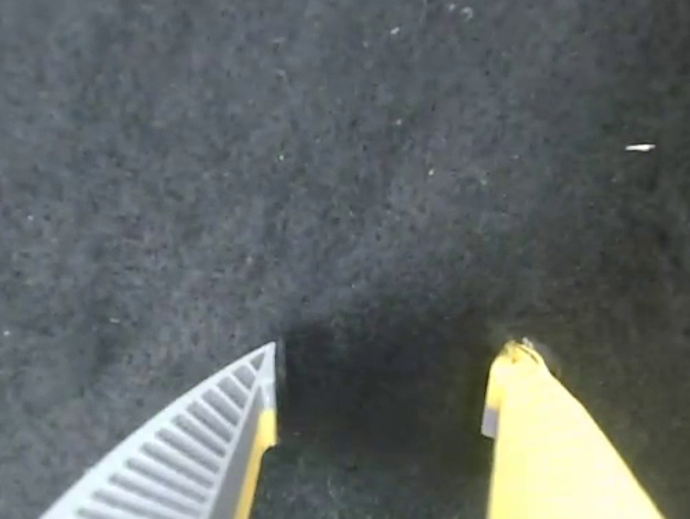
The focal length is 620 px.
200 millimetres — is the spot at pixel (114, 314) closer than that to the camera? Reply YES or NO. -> YES
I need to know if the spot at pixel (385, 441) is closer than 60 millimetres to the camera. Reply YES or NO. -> NO
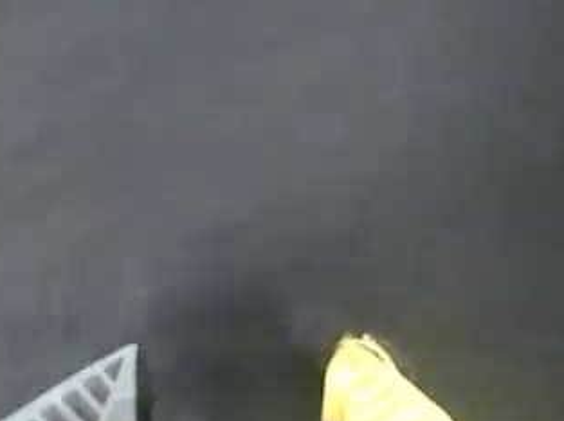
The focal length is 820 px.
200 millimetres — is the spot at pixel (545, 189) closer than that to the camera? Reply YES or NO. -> YES
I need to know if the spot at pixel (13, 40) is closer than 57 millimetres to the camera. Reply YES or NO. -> NO
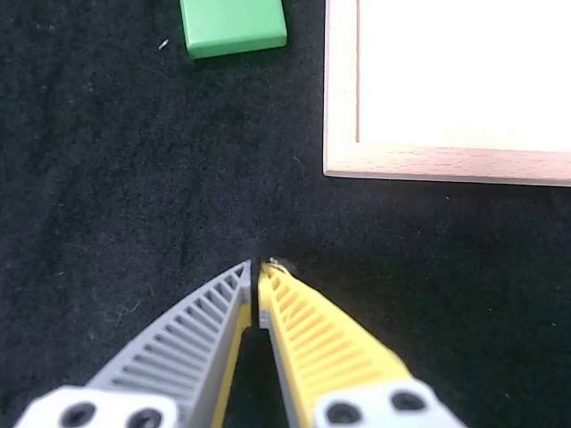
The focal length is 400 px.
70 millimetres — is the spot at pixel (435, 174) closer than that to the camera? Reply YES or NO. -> NO
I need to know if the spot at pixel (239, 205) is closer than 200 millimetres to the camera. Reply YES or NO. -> YES
